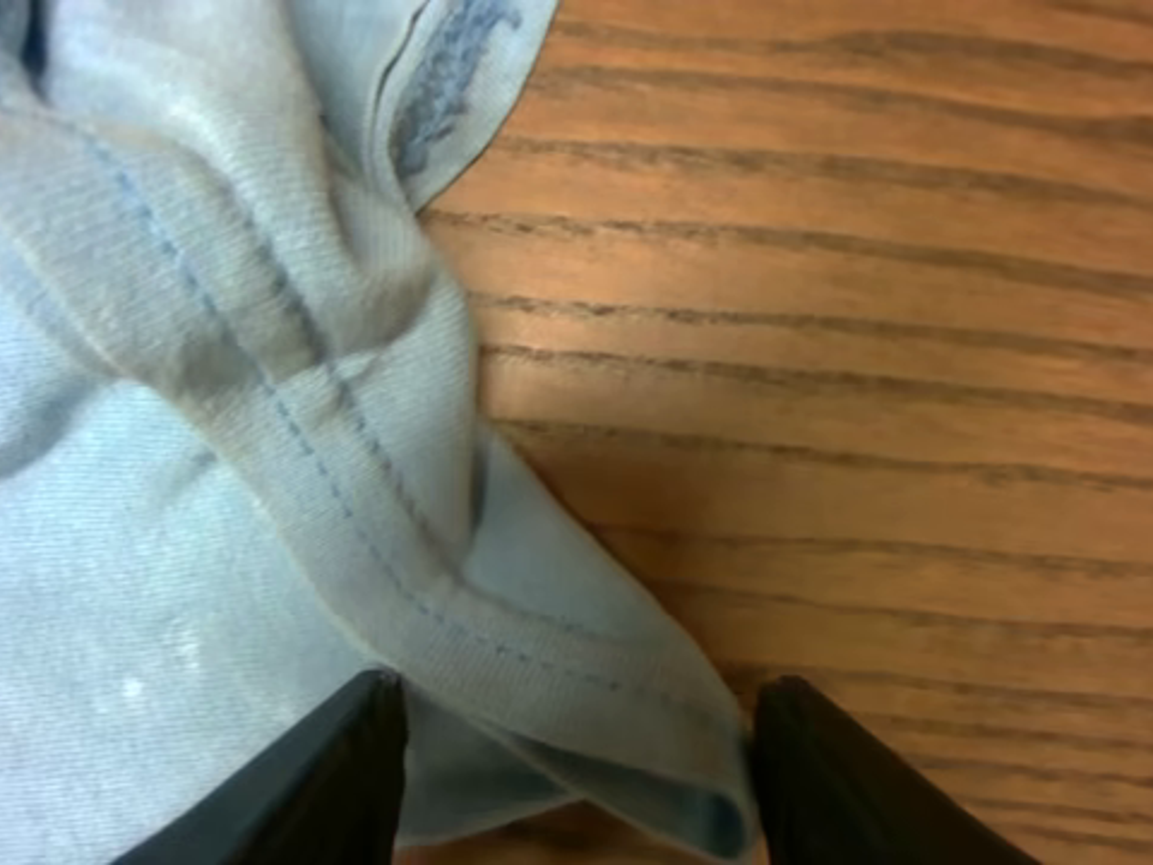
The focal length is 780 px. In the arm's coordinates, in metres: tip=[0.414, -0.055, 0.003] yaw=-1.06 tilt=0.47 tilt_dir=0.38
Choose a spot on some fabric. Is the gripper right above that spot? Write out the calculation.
Fabric: at (181, 508)
Where the gripper would land: (574, 709)
Error right in the image ≈ -0.053 m
Error up in the image ≈ 0.024 m
Image right, in the arm's axes = (cos(yaw), sin(yaw)) = (cos(-1.06), sin(-1.06)) = (0.489, -0.872)
Image up, in the arm's axes = (-sin(yaw), cos(yaw)) = (0.872, 0.489)
Move = error right × image right + error up × image up = -0.053 × (0.489, -0.872) + 0.024 × (0.872, 0.489) = (-0.005, 0.058) m
New position = tip + move = (0.414, -0.055) + (-0.005, 0.058) = (0.409, 0.003) m
Distance to move = √((-0.005)² + 0.058²) = 0.058 m
Lined up (within 0.02 m)? 0.058 ≥ 0.02, so no
